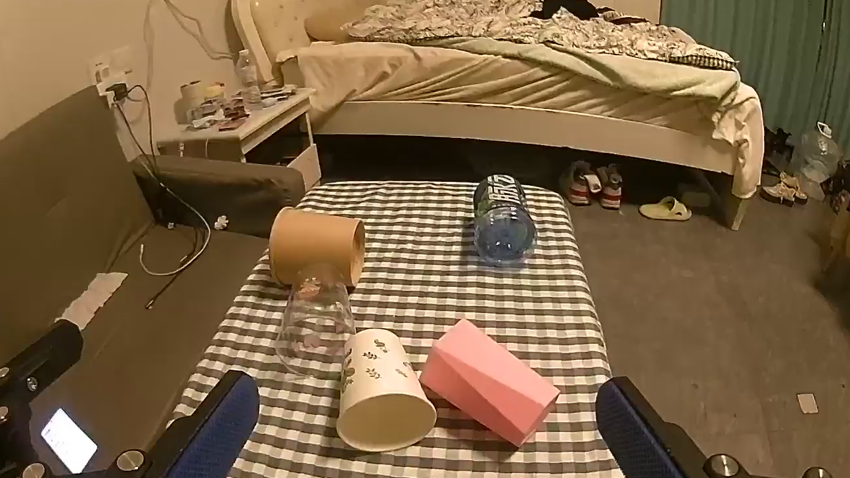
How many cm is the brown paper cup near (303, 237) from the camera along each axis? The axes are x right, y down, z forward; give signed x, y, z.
(-12.8, -2.2, 40.0)

